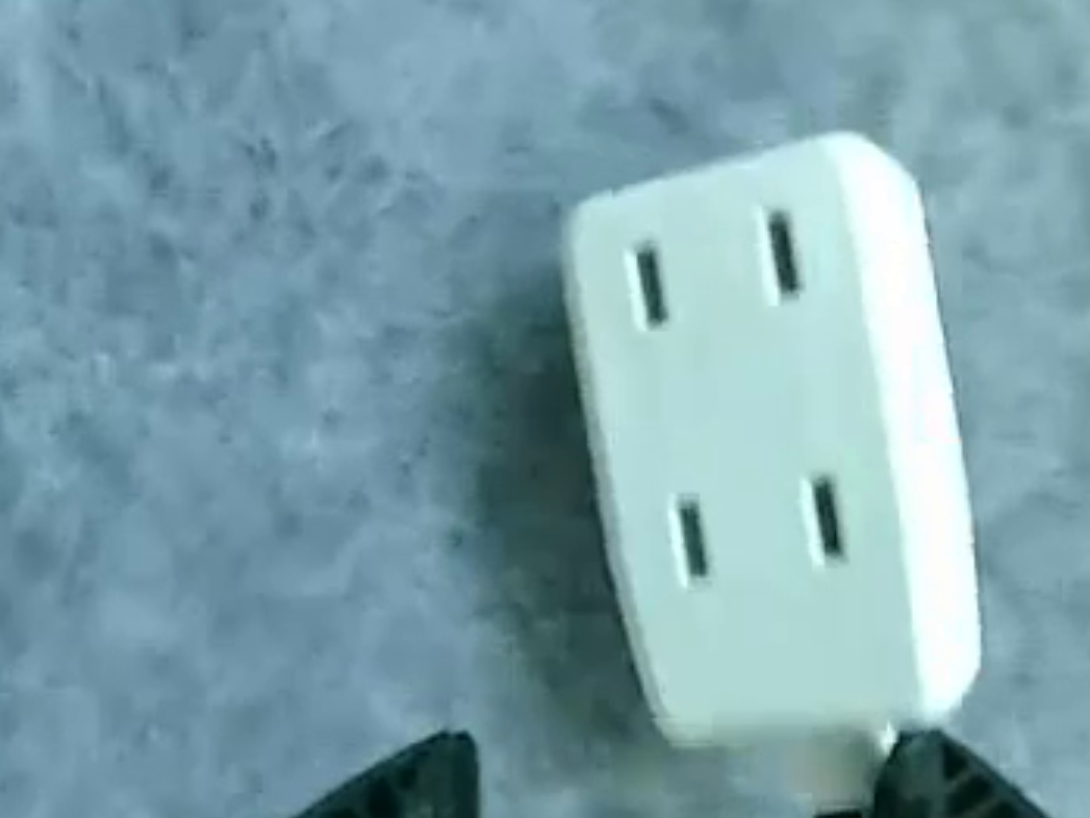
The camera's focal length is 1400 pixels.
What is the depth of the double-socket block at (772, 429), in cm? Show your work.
Physical size ≈ 4.9 cm
Opposite edges: (729, 161), (822, 735)
Apparent size = sqrt((822 - 729)^2 + (735 - 161)^2) = 581 px
Depth = focal length * physical size / apparent size = 1400 * 4.9 / 581 = 11.8 cm
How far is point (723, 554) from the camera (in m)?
0.121
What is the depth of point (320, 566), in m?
0.135
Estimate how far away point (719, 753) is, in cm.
14.2
